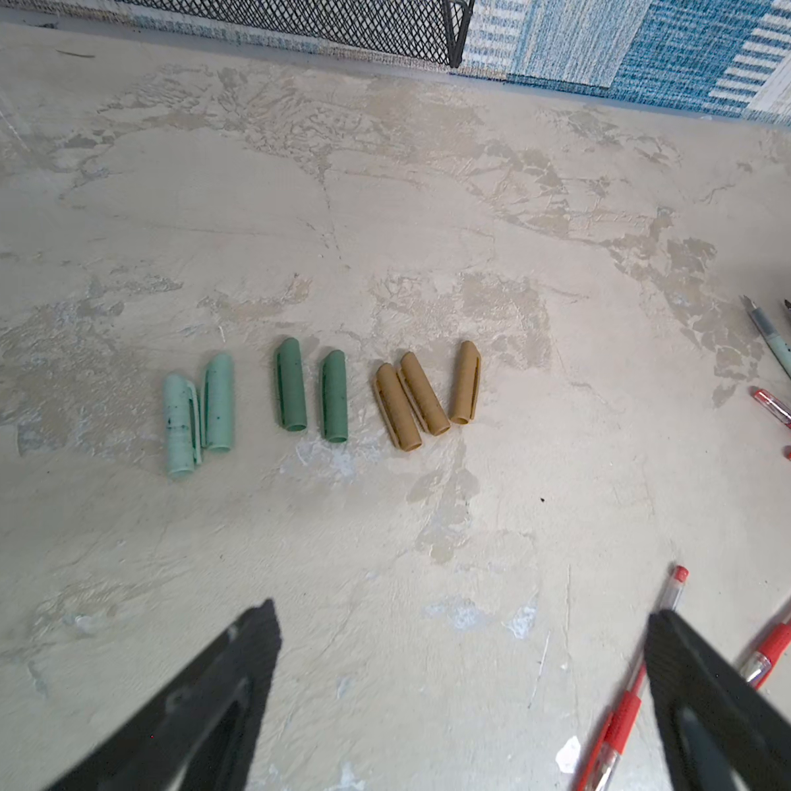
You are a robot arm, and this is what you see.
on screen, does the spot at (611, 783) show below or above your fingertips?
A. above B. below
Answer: B.
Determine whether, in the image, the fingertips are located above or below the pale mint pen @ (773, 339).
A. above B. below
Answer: B.
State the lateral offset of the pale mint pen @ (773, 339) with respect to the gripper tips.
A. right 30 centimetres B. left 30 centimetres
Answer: A.
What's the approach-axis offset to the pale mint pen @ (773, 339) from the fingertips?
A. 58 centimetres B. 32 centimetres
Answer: B.
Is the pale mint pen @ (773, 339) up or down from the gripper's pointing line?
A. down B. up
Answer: A.
